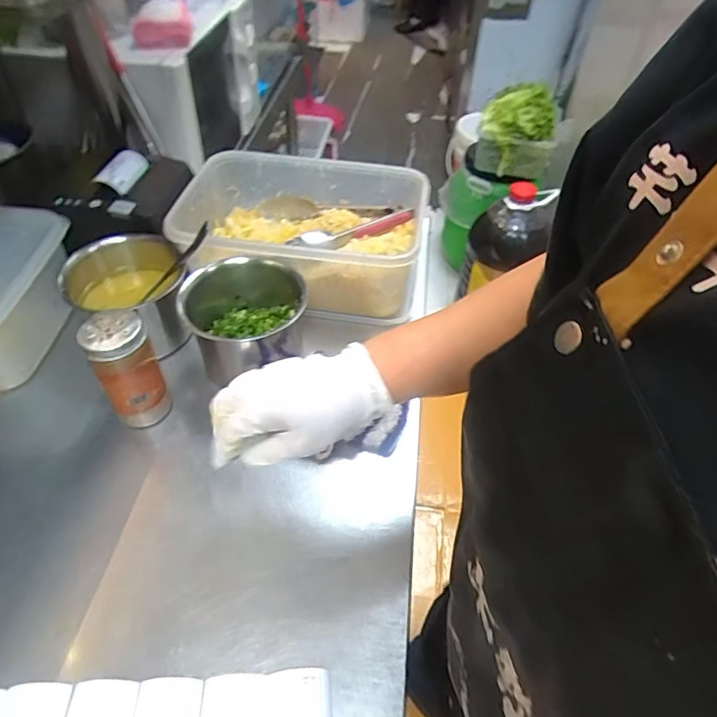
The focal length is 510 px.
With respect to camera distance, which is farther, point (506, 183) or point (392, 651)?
point (506, 183)

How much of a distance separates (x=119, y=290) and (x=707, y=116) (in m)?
0.629

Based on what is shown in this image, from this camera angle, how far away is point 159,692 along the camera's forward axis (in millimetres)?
380

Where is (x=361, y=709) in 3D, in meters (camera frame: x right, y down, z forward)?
(0.002, 0.265, 0.385)

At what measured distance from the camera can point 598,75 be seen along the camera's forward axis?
153.2 centimetres

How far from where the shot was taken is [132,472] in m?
0.521

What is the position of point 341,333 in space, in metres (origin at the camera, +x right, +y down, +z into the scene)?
(-0.022, -0.032, 0.650)

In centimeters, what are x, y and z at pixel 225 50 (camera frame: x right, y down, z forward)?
(-23.6, -54.4, 90.3)

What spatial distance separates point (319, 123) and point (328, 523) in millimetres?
2241

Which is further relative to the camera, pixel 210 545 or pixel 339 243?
pixel 339 243

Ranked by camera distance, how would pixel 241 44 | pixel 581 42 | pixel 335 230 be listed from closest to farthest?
pixel 335 230, pixel 241 44, pixel 581 42

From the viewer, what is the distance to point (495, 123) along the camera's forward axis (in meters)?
1.537

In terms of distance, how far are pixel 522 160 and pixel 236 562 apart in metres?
1.492

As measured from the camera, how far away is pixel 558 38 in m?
2.113

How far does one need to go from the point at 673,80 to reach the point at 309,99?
8.846ft

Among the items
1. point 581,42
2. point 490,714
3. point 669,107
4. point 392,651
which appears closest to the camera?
point 669,107

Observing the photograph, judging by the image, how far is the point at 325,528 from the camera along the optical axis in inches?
18.82

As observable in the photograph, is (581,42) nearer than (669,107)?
No

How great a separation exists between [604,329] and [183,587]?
0.408m

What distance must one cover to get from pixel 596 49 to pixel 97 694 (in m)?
1.828

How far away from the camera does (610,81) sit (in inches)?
60.77

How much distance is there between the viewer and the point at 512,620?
0.633 feet

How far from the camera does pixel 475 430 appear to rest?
246 millimetres
